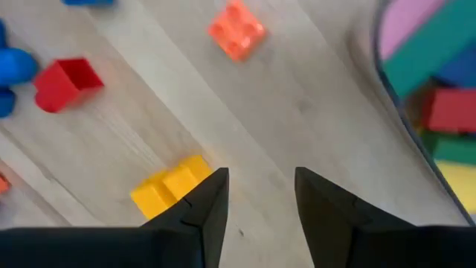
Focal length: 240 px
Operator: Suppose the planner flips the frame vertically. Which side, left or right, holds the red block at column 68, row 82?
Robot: Left
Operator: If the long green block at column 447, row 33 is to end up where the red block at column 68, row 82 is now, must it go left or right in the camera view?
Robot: Left
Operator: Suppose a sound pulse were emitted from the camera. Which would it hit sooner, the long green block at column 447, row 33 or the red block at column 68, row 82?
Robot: The long green block
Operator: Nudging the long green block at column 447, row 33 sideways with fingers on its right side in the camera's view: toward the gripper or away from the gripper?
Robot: Toward the gripper
